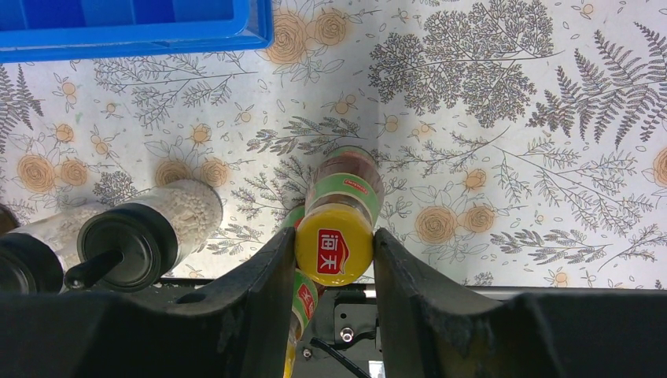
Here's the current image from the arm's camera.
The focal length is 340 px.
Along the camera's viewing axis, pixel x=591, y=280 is 33.2 centimetres out.
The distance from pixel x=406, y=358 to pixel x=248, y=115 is 28.1 centimetres.
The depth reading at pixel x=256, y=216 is 34.0 centimetres.
